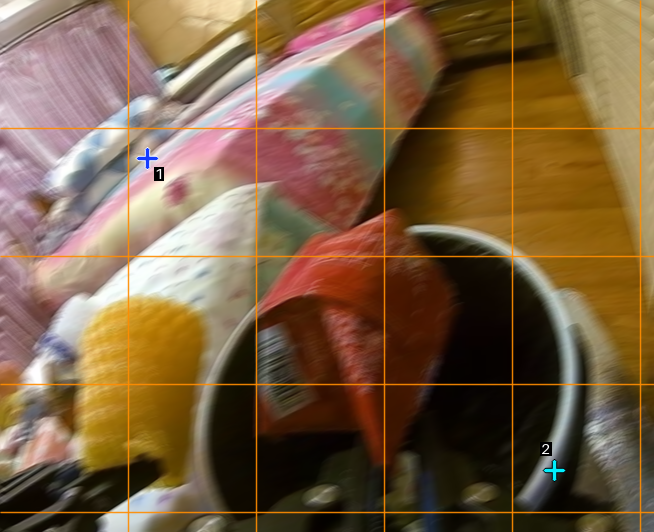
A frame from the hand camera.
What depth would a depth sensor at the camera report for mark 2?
about 91 mm
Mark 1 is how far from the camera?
about 1593 mm
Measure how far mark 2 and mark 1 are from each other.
about 1861 mm
